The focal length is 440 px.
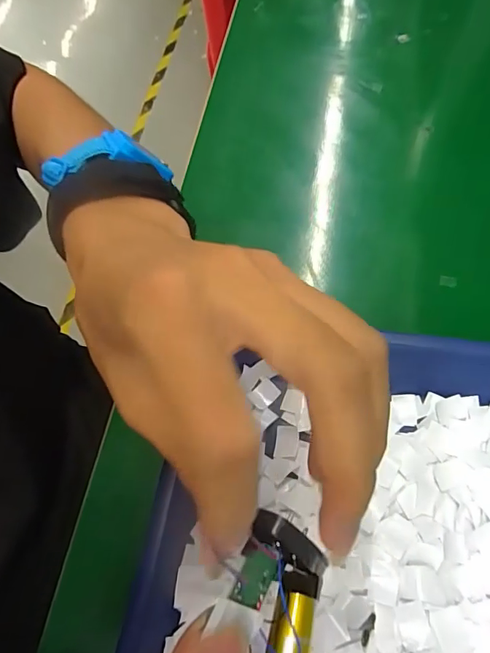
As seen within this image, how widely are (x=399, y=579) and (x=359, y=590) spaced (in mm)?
21

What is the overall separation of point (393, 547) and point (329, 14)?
519 millimetres

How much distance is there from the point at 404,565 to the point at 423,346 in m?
0.123

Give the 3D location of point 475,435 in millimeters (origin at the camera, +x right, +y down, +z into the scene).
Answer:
(146, 69, 255)

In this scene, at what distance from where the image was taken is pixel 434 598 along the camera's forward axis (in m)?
0.206

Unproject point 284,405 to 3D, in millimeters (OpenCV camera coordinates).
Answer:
(28, 52, 281)

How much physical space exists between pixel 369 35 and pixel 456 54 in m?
0.247

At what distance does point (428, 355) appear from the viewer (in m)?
0.266

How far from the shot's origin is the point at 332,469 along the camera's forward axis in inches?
4.35

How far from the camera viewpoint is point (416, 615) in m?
0.204

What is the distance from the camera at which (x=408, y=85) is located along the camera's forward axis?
0.657 meters

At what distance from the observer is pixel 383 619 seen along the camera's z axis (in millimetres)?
207

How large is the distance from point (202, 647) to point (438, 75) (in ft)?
2.444

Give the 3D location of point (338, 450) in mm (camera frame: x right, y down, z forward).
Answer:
(25, 32, 109)

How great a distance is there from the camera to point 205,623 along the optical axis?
0.412ft

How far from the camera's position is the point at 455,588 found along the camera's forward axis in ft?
0.692

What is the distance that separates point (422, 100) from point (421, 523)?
25.86 inches

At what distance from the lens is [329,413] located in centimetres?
10.8
